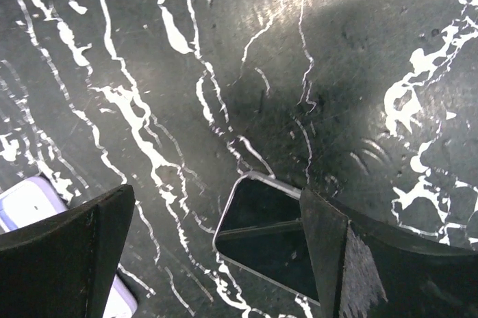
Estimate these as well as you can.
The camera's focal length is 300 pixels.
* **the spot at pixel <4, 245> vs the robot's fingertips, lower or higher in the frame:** Lower.
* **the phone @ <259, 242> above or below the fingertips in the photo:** Below.
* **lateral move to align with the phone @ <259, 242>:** Right: 0.027 metres.
